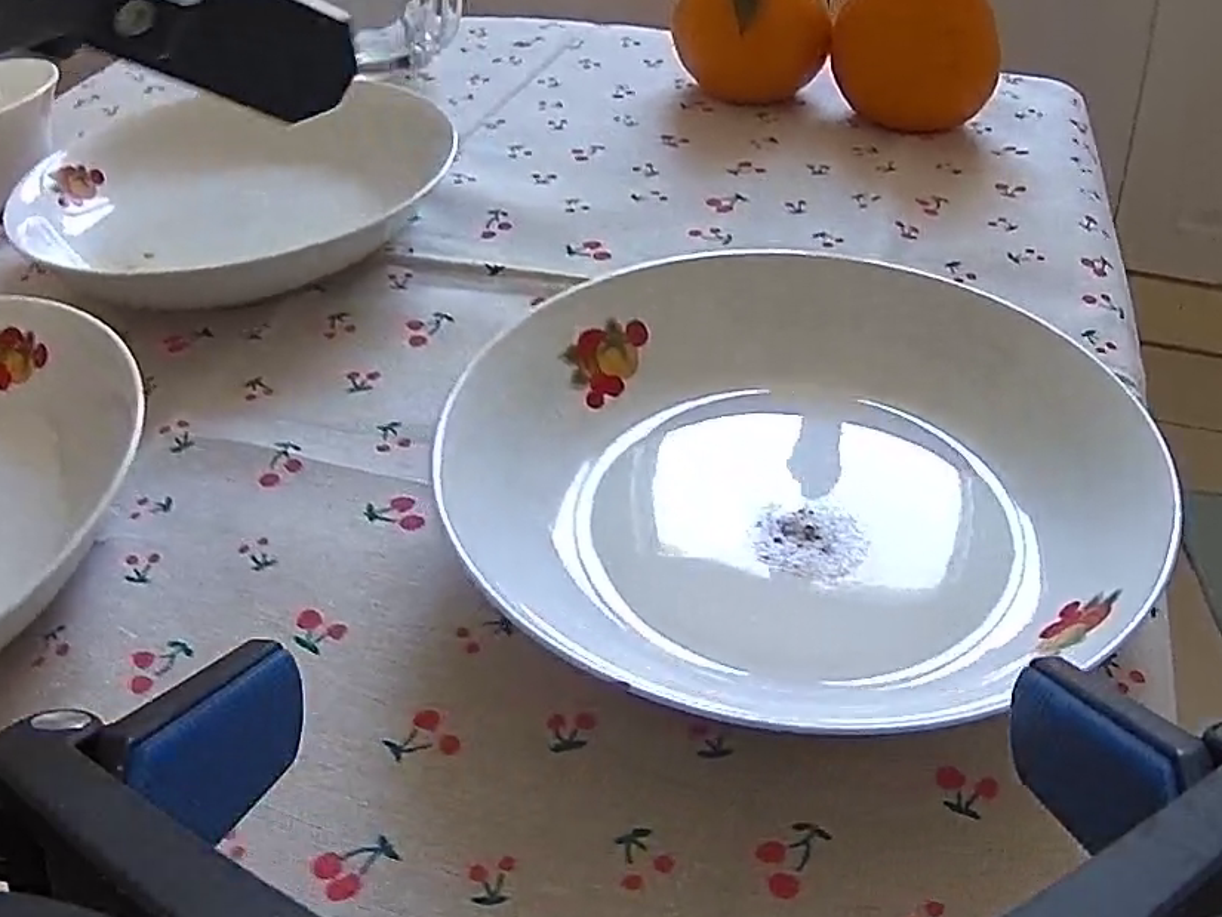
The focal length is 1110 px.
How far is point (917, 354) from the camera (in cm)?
31.4
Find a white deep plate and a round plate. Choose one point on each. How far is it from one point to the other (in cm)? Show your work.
White deep plate: pixel (768, 486), depth ≈ 28.9 cm
Round plate: pixel (191, 205), depth ≈ 43.6 cm
Difference across the image ≈ 25.2 cm
Depth difference = 43.6 − 28.9 = 14.7 cm
Total distance = √(difference across the image² + depth difference²) = √(25.2² + 14.7²) = 29.2 cm
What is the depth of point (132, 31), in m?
0.126
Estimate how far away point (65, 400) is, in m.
0.296
